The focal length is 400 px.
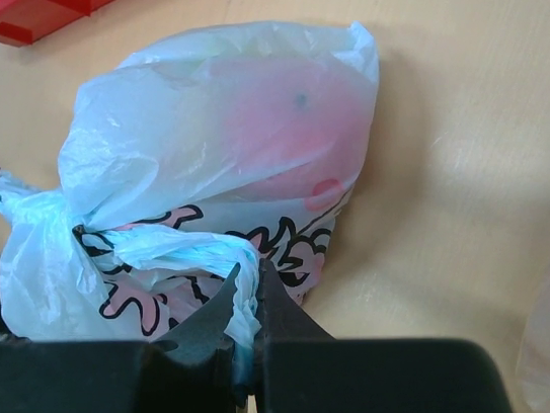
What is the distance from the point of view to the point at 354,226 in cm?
26.4

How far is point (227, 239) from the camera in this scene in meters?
0.16

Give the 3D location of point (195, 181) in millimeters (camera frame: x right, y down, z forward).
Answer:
(-34, -11, 174)

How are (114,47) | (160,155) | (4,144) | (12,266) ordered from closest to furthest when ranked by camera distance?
(160,155) < (12,266) < (114,47) < (4,144)

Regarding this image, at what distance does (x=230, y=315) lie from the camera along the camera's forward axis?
93 mm

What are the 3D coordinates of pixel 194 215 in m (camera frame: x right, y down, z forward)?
(-0.036, 0.004, 0.180)

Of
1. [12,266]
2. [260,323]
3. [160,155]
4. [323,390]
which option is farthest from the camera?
[12,266]

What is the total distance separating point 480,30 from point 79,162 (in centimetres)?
22.3

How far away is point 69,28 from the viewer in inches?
18.80

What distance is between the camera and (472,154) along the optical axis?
0.23m

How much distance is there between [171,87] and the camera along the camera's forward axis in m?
0.18

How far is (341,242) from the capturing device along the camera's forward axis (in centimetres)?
26.9

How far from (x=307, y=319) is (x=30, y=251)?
176 mm

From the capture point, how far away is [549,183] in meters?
0.20

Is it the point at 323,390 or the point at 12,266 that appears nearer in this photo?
the point at 323,390

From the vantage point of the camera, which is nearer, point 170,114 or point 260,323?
point 260,323

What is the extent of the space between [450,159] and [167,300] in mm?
176

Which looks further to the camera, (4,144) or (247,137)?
(4,144)

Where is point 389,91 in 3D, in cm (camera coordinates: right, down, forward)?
(7.2, -7.2, 25.3)

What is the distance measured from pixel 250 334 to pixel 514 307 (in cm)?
19.0

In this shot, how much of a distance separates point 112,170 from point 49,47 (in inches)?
16.96

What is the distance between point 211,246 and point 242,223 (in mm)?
26

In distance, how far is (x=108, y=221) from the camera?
0.19 meters
